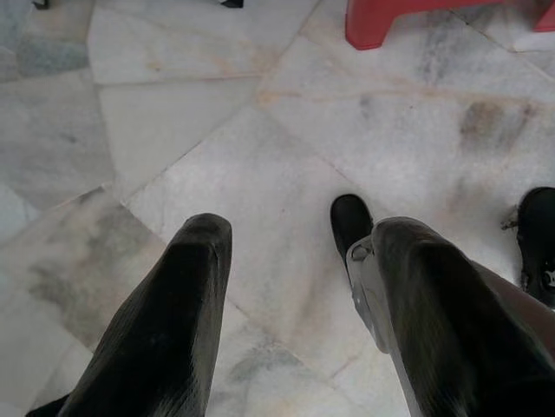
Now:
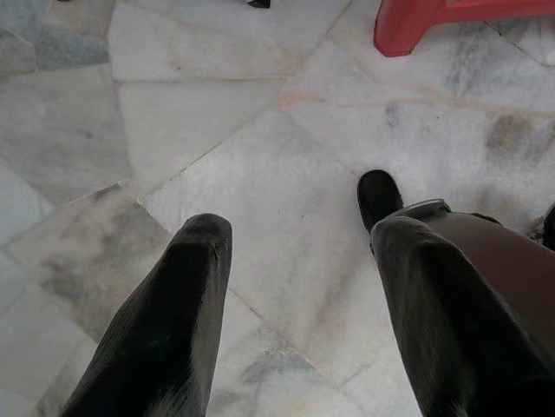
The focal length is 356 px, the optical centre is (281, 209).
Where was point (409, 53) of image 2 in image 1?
[380, 45]
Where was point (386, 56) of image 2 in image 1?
[358, 49]
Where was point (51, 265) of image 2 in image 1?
[39, 270]
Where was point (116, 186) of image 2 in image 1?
[100, 188]
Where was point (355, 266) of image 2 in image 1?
[338, 257]
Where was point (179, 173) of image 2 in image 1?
[160, 173]
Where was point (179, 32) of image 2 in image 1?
[156, 35]
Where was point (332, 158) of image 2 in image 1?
[310, 152]
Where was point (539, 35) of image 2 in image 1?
[506, 22]
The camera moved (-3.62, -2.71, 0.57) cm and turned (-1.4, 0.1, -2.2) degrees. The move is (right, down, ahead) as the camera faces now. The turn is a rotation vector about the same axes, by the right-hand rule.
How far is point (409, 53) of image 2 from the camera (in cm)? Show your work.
In image 1: (380, 45)
Lens distortion: small
Corrected for the turn = (380, 45) rotated by (1.4, -0.1, 2.2) degrees = (387, 38)
Parallax in x = 387 - 409 = -22 px
Pixels from centre = 387 - 281 = 106 px
Depth = (focal length * move right - pixels from centre * move ahead) / parallax = (356 * (-3.62) - 106 * 0.57) / (-22) = (-1288.72 - 60.42) / (-22) = -1349.14 / (-22) = 61.3 cm
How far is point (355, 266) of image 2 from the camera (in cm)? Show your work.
In image 1: (338, 257)
Lens distortion: small
Corrected for the turn = (338, 257) rotated by (1.4, -0.1, 2.2) degrees = (335, 250)
Parallax in x = 335 - 355 = -20 px
Pixels from centre = 335 - 281 = 54 px
Depth = (focal length * move right - pixels from centre * move ahead) / parallax = (356 * (-3.62) - 54 * 0.57) / (-20) = (-1288.72 - 30.78) / (-20) = -1319.5 / (-20) = 66.0 cm
